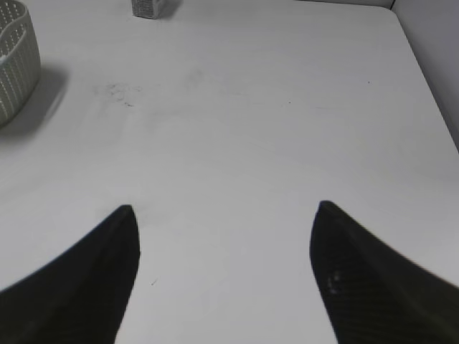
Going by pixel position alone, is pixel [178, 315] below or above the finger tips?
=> Below
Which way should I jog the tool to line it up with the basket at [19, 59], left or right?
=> Left
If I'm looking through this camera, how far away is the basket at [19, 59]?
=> 38.7 cm
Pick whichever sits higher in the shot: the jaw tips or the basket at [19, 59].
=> The basket at [19, 59]
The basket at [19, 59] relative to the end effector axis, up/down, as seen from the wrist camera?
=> Up 1.2 cm
